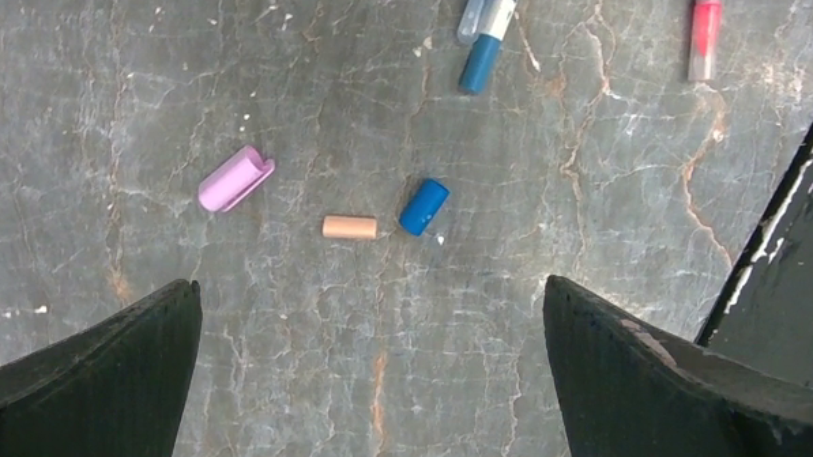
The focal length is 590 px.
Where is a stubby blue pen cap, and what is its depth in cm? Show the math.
Position in the image: (425, 203)
Edges: (406, 230), (439, 184)
Span in pixels = √((439 - 406)² + (230 - 184)²) = 57 px
Actual span ≈ 3.2 cm
Depth = focal length · actual span / span in pixels = 590 · 3.2 / 57 = 33.1 cm
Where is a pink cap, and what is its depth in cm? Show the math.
Position in the image: (245, 169)
Edges: (203, 206), (261, 158)
Span in pixels = √((261 - 203)² + (206 - 158)²) = 75 px
Actual span ≈ 4.2 cm
Depth = focal length · actual span / span in pixels = 590 · 4.2 / 75 = 33.0 cm
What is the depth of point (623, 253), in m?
0.335
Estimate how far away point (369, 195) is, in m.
0.341
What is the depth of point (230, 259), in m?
0.355
